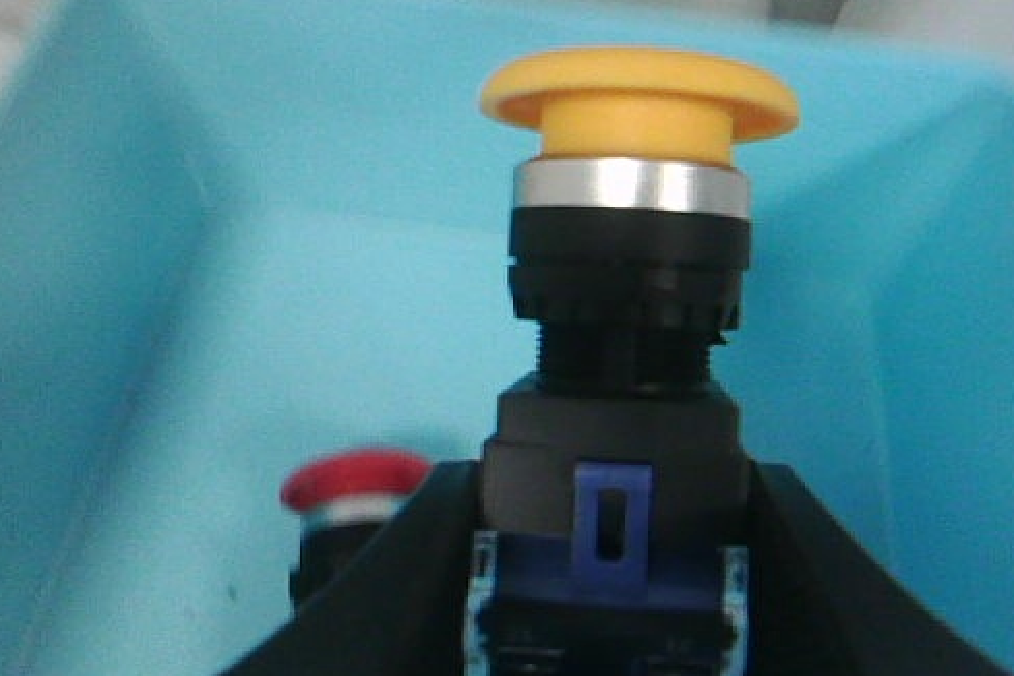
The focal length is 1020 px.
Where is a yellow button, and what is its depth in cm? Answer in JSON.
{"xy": [599, 100], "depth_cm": 11.5}
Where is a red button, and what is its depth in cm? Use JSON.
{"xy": [373, 470], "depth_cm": 24.8}
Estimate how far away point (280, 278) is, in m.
0.313
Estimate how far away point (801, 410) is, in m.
0.313
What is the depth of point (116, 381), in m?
0.279
